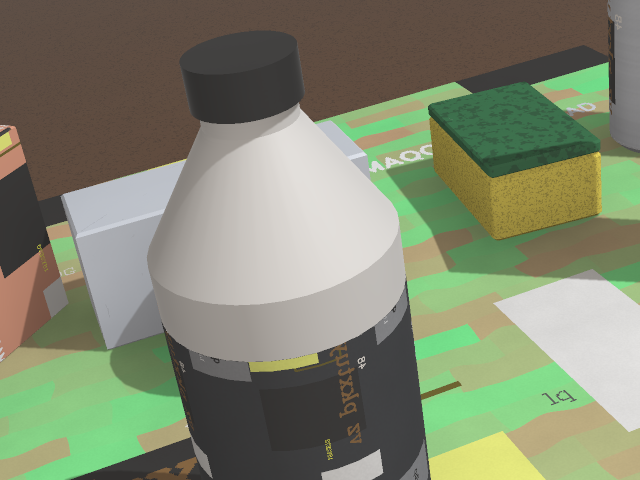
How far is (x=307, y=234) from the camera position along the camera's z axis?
0.28 metres

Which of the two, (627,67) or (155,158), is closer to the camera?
(627,67)

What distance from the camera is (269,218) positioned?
275 mm

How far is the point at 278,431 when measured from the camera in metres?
0.29

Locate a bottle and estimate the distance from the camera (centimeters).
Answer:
[283, 285], 27.4 centimeters

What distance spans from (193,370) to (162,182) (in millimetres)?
208

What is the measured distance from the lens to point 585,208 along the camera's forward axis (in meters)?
0.52

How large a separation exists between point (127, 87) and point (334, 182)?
270.8 centimetres

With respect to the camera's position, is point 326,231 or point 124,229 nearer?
point 326,231

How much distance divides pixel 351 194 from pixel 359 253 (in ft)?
0.05

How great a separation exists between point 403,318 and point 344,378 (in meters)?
0.03

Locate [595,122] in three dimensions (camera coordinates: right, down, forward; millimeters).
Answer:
(154, -66, 619)

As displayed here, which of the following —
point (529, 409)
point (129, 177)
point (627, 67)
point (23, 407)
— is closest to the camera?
point (529, 409)

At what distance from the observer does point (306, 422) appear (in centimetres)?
29.2

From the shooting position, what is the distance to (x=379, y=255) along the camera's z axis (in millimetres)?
285

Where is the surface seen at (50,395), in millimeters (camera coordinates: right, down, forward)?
(-113, 65, 465)

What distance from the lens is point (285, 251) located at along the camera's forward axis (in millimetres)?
274

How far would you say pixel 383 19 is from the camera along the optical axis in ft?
10.16
